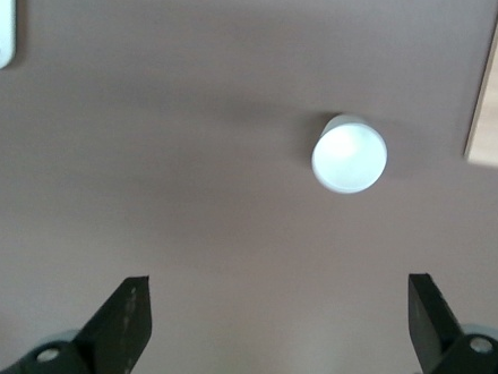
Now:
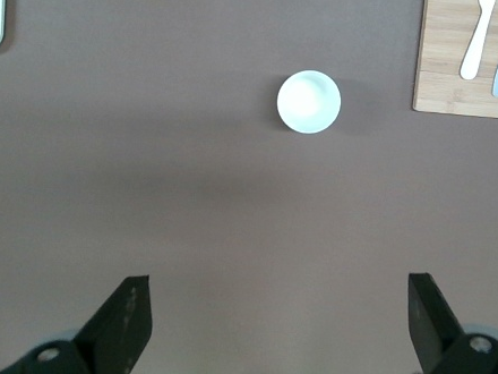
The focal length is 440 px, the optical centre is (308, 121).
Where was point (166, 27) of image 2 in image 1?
[193, 51]
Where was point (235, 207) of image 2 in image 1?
[261, 244]
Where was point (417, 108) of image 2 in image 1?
[470, 158]
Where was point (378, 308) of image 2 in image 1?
[403, 351]
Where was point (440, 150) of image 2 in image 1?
[490, 202]
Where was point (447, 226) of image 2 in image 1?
[487, 279]
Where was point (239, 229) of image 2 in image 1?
[263, 265]
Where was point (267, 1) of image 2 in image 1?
[308, 27]
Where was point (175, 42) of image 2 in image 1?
[202, 68]
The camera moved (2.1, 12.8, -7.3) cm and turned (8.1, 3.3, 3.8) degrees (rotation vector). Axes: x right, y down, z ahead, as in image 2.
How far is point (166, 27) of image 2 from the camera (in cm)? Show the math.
Match in image 1: (193, 51)
Lens distortion: small
With the camera's turn undone = (193, 51) rotated by (-8.1, -3.3, -3.8) degrees = (165, 122)
Shift in y = 122 − 27 = 95 px
Pixels from centre = 122 − 121 = 1 px
Depth = (focal length × move down − pixels from centre × move ahead) ÷ shift = (440 × 12.8 − 1 × (-7.3)) ÷ 95 = (5632 − (-7.3)) ÷ 95 = 5639.3 ÷ 95 = 59.4 cm
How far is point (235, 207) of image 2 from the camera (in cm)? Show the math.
Match in image 1: (261, 244)
Lens distortion: small
With the camera's turn undone = (261, 244) rotated by (-8.1, -3.3, -3.8) degrees = (243, 319)
Shift in y = 319 − 207 = 112 px
Pixels from centre = 319 − 121 = 198 px
Depth = (focal length × move down − pixels from centre × move ahead) ÷ shift = (440 × 12.8 − 198 × (-7.3)) ÷ 112 = (5632 − (-1445.4)) ÷ 112 = 7077.4 ÷ 112 = 63.2 cm
